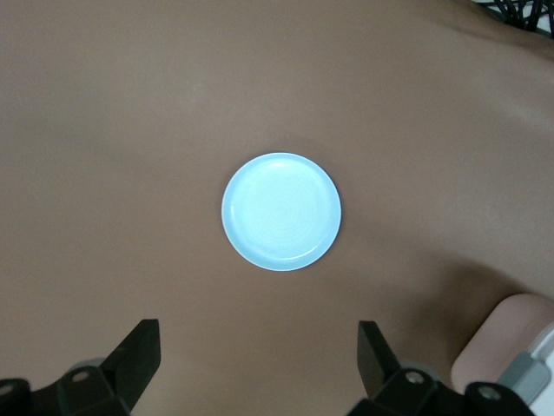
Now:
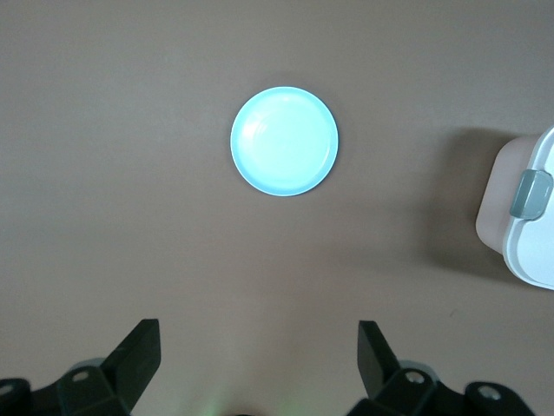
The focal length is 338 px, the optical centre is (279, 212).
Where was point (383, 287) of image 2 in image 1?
[334, 393]
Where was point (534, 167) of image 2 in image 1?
[535, 355]
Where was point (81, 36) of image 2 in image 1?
[107, 29]
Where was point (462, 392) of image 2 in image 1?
on the gripper
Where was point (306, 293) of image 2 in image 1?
[252, 371]
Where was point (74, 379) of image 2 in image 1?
on the gripper
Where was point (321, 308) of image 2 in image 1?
[263, 391]
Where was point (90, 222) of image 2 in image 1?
[54, 220]
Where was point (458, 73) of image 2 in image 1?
[488, 204]
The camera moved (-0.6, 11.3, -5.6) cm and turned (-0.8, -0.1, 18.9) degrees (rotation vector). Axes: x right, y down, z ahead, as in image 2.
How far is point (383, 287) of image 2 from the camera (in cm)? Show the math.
Match in image 1: (334, 393)
Lens distortion: small
With the camera's turn undone = (334, 393) rotated by (0.8, 0.1, -18.9) degrees = (389, 360)
Shift in y = 360 − 287 = 73 px
Pixels from centre = 360 − 212 = 148 px
Depth = (focal length × move down − pixels from centre × move ahead) / shift = (338 × 11.3 − 148 × (-5.6)) / 73 = (3819.4 − (-828.8)) / 73 = 4648.2 / 73 = 63.7 cm
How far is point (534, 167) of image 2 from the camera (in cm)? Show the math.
Match in image 1: (535, 355)
Lens distortion: small
With the camera's turn undone = (535, 355) rotated by (0.8, 0.1, -18.9) degrees = (567, 260)
Shift in y = 260 − 167 = 93 px
Pixels from centre = 260 − 212 = 48 px
Depth = (focal length × move down − pixels from centre × move ahead) / shift = (338 × 11.3 − 48 × (-5.6)) / 93 = (3819.4 − (-268.8)) / 93 = 4088.2 / 93 = 44.0 cm
